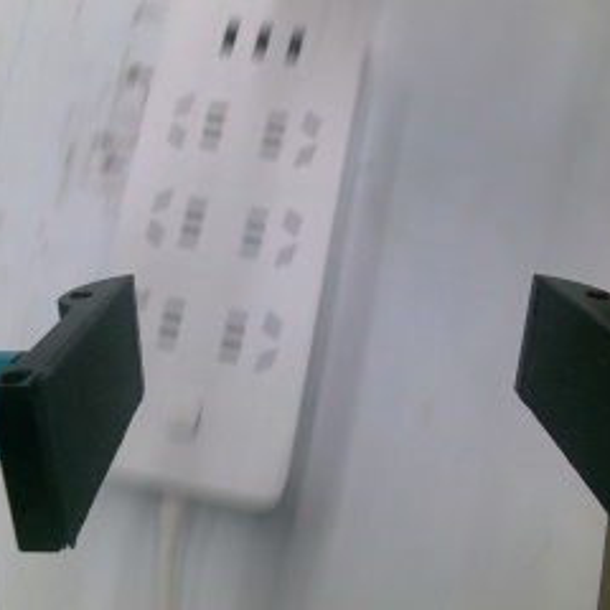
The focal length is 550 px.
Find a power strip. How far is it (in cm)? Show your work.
Position in the image: (235, 240)
Edge pixels: (117, 219), (325, 257)
Size in the image = sqrt((325 - 117)**2 + (257 - 219)**2) = 211 px
True size ~ 8.6 cm
Depth = focal length * true size / size in the image = 550 * 8.6 / 211 = 22.4 cm
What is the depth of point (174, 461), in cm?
20.8
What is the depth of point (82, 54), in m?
0.267
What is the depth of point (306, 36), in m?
0.231
